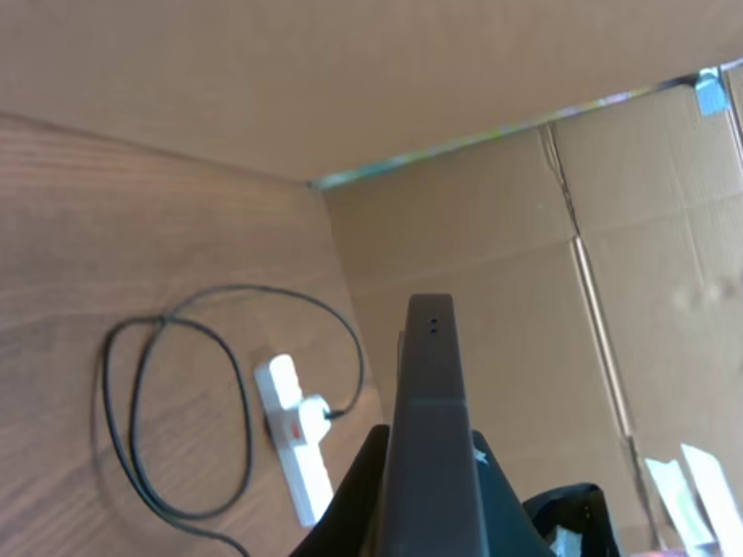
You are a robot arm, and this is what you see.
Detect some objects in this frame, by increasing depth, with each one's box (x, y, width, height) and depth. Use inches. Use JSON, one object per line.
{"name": "white power strip", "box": [255, 354, 78, 174], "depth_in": 23.7}
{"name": "blue tape strip", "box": [695, 68, 35, 48], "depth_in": 35.0}
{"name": "white tape strip", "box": [644, 459, 72, 93], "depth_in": 37.2}
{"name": "brown cardboard sheet", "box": [326, 131, 323, 420], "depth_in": 37.9}

